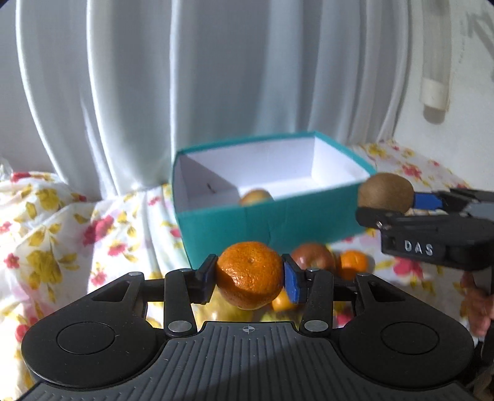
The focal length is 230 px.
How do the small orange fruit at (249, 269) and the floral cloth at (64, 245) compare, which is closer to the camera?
The small orange fruit, I think.
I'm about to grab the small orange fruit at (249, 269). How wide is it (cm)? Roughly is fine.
Probably around 4 cm.
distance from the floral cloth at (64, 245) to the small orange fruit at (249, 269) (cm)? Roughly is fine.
About 39 cm, straight-line.
